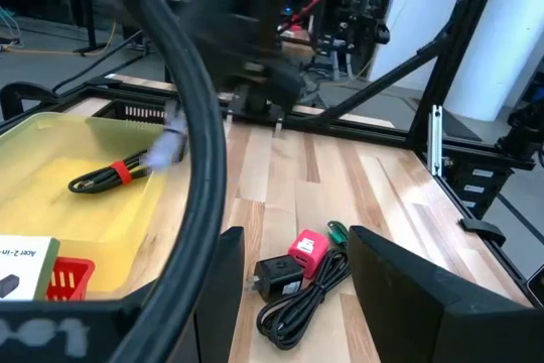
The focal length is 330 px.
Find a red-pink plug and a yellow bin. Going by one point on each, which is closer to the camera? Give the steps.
Red-pink plug: at (309, 248), depth ≈ 34.7 cm
Yellow bin: at (9, 197), depth ≈ 38.2 cm
Comparison: 34.7 < 38.2
Answer: red-pink plug
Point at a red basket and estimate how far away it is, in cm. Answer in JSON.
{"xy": [72, 268], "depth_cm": 24.8}
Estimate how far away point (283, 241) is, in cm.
40.1
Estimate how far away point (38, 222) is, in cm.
35.7
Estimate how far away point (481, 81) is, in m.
3.824
